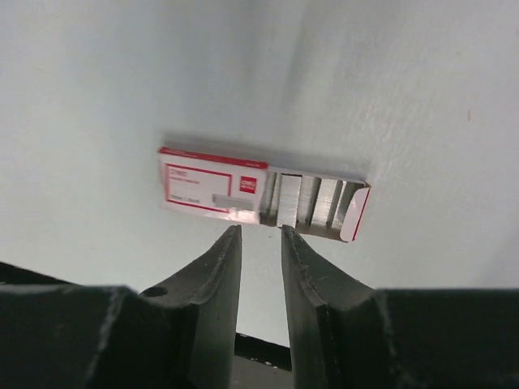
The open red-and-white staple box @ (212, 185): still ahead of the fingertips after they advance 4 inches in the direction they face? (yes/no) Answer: No.
